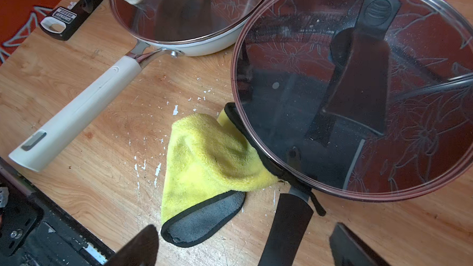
- Horizontal alignment with the yellow cloth seen at <205, 152> requires moving which way, left or right?
= left
